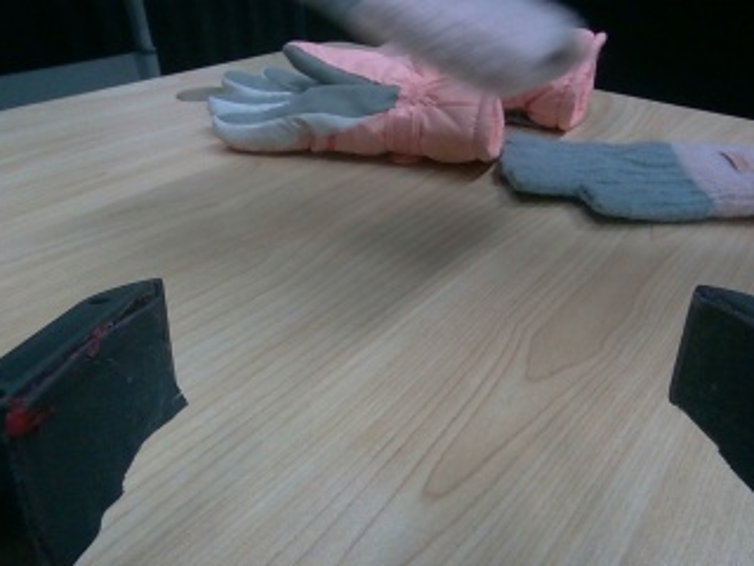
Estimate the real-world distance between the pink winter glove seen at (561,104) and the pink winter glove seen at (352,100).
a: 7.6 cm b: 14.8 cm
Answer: b
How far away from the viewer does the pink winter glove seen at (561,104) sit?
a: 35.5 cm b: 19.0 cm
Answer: a
